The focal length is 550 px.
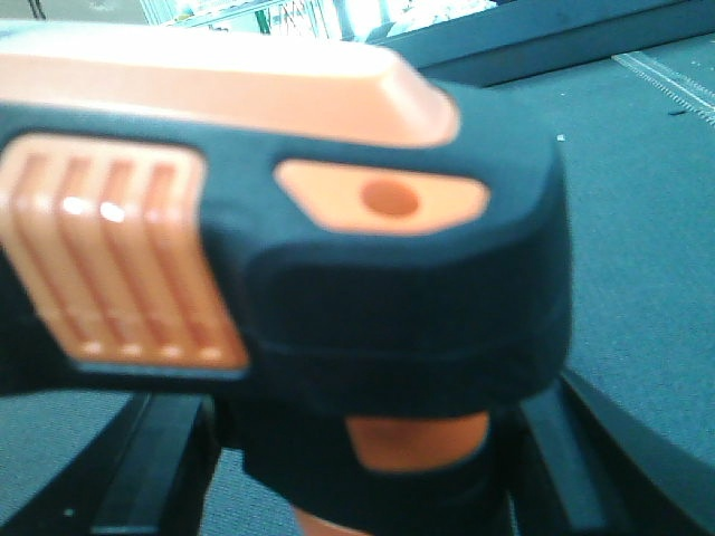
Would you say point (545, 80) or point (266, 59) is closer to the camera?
point (266, 59)

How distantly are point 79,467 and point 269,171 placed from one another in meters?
0.054

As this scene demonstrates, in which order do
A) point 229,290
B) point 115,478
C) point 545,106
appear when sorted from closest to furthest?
point 229,290, point 115,478, point 545,106

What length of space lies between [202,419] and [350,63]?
61 millimetres

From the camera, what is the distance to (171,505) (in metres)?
0.076

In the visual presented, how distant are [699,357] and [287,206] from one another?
0.274m

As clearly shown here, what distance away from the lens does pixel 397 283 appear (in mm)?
49

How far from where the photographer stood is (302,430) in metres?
0.080

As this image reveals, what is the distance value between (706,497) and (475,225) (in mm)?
44

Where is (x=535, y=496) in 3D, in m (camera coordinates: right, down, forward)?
(0.026, 0.036, 0.082)

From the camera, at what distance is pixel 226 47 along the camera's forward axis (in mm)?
65

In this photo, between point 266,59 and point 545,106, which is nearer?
point 266,59

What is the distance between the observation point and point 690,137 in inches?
17.62

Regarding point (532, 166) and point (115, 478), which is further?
point (115, 478)

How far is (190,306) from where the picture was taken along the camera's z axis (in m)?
0.054

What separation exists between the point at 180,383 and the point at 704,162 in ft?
1.482

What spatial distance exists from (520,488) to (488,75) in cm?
71.5

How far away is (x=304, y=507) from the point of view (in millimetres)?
89

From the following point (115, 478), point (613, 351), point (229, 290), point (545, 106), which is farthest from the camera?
point (545, 106)

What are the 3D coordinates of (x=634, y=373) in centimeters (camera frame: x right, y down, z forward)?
(13.1, 5.8, 26.4)

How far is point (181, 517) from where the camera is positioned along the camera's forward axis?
82mm

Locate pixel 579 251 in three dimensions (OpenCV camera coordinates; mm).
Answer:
(146, 0, 365)

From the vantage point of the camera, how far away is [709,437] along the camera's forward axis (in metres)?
0.225
